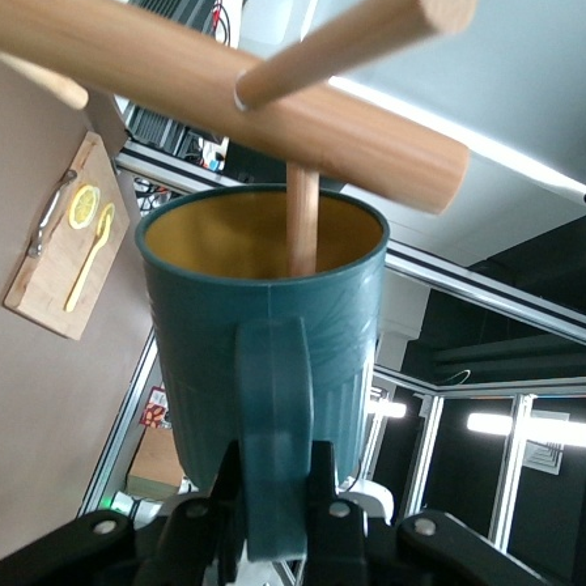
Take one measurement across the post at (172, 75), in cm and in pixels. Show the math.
True size ≈ 2.2 cm
Opposite edges: (158, 111), (191, 32)
Apparent size = sqrt((191 - 158)^2 + (111 - 32)^2) = 86 px
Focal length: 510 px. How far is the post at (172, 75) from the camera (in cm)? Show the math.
Depth = focal length * true size / apparent size = 510 * 2.2 / 86 = 13.0 cm
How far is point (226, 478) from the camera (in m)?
0.135
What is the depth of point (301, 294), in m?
0.132
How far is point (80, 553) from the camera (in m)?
0.099
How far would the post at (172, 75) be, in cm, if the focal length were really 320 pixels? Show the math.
Depth = focal length * true size / apparent size = 320 * 2.2 / 86 = 8.2 cm
